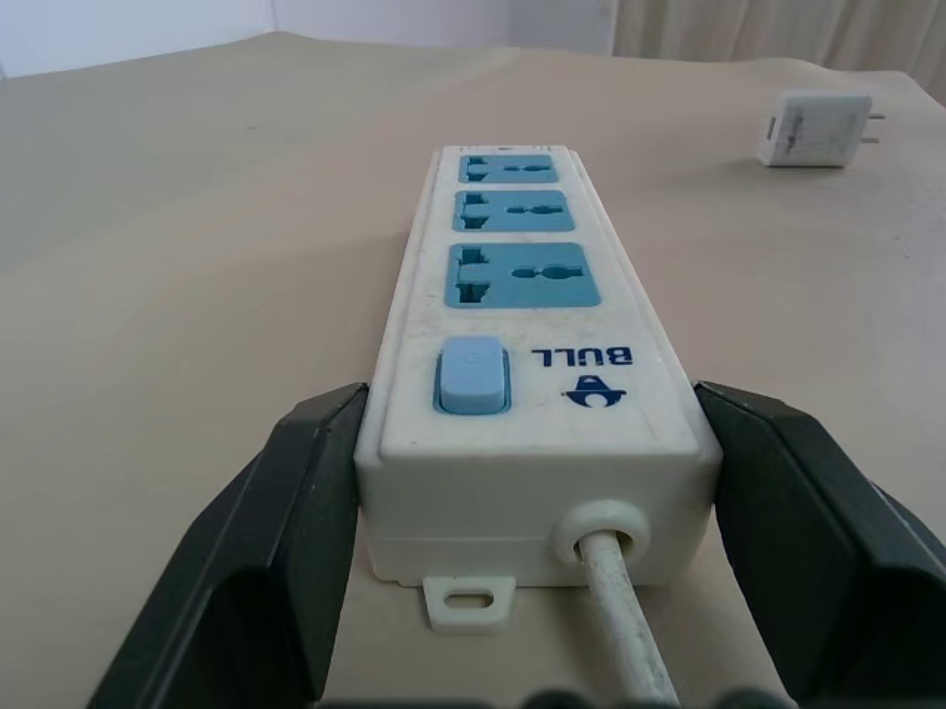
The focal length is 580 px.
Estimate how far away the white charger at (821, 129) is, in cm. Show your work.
True size ≈ 5.0 cm
Opposite edges: (766, 129), (863, 129)
Apparent size = 863 - 766 = 97 px
Distance = focal length * true size / apparent size = 580 * 5.0 / 97 = 29.9 cm
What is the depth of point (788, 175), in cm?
29.0
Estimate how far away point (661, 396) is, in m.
0.097
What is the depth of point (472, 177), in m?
0.201
